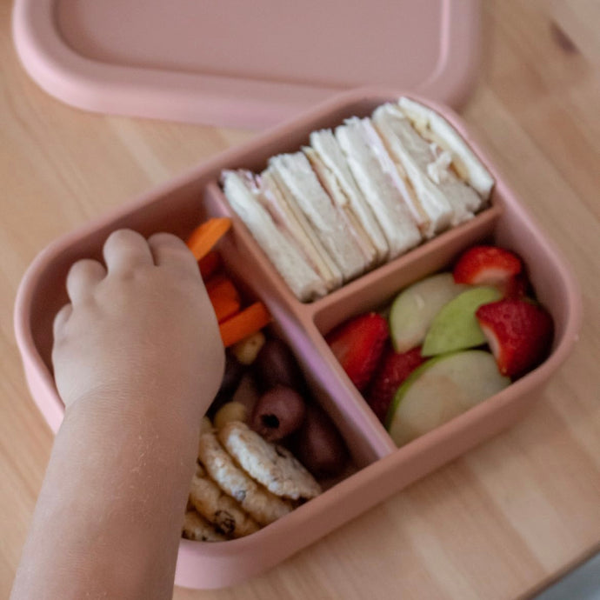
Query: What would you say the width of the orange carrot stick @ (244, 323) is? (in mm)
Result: 10 mm
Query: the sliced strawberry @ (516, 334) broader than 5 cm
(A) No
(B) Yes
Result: (A) No
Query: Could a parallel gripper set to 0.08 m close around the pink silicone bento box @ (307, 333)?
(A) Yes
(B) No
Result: (B) No
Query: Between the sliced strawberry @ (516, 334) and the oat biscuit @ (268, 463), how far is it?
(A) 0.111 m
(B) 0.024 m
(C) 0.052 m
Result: (A) 0.111 m
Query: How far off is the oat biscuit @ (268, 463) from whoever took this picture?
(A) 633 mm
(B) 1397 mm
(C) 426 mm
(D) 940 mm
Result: (C) 426 mm
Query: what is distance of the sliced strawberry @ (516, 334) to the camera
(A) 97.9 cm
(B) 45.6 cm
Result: (B) 45.6 cm
